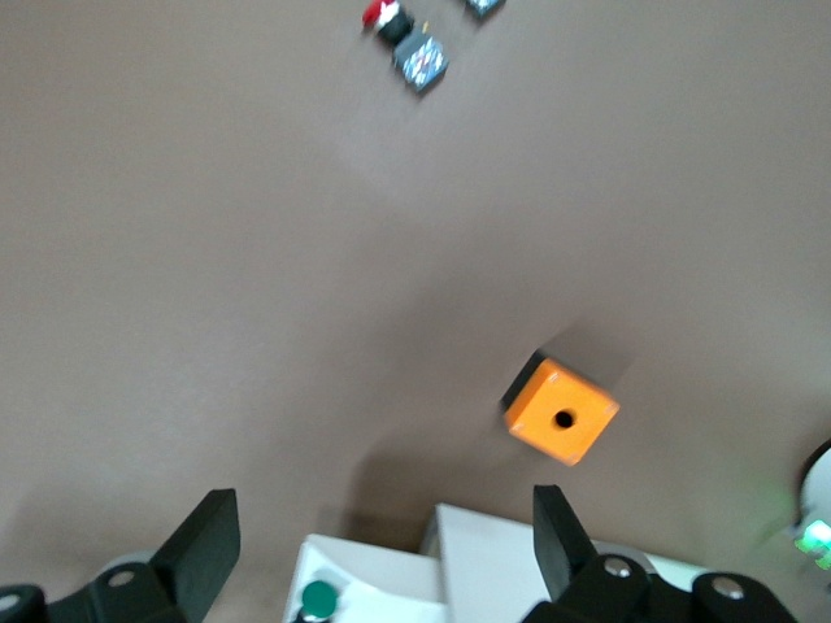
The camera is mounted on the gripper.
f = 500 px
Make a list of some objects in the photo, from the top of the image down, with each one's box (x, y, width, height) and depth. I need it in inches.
- small shiny blue cube: [393, 32, 55, 59]; 16.6 in
- orange block: [505, 358, 114, 108]; 18.7 in

